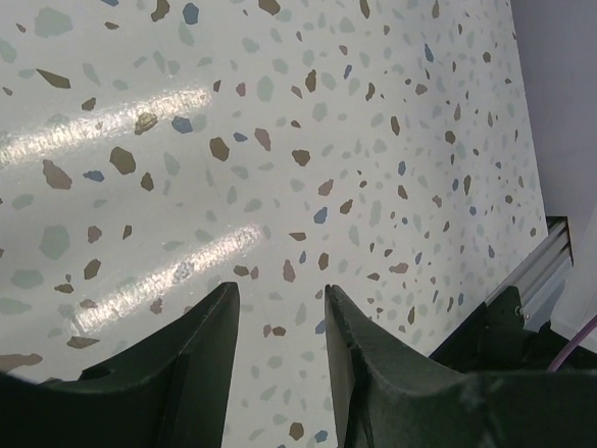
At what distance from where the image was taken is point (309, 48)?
13.77 inches

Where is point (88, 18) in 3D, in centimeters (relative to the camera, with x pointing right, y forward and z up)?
(-13.3, 25.0, 13.0)

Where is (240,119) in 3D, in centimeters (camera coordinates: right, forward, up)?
(-4.6, 31.5, 8.2)

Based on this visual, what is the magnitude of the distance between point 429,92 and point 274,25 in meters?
0.207

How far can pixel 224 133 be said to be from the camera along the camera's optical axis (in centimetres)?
30.7

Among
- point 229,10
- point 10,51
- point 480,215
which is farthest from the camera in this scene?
point 480,215

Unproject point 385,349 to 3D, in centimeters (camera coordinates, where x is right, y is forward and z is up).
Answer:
(1.9, 8.5, -2.7)

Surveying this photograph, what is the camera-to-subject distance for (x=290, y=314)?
1.150 ft

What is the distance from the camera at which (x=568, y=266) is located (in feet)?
2.203

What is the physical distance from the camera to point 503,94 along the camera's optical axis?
541 millimetres

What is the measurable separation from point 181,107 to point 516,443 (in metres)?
0.294

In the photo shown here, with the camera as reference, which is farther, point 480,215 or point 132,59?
point 480,215

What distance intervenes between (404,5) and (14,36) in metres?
0.358

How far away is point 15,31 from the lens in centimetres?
22.9

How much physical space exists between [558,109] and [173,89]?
1.905 feet

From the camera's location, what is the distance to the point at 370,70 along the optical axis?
0.395 metres

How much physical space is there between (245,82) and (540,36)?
495 millimetres

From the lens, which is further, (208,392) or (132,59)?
(132,59)

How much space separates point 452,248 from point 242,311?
11.42 inches

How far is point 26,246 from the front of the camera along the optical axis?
23.7 cm

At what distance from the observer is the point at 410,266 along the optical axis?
1.450 feet

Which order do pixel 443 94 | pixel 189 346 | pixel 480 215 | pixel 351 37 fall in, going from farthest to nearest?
pixel 480 215 → pixel 443 94 → pixel 351 37 → pixel 189 346

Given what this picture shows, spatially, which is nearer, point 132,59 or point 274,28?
point 132,59
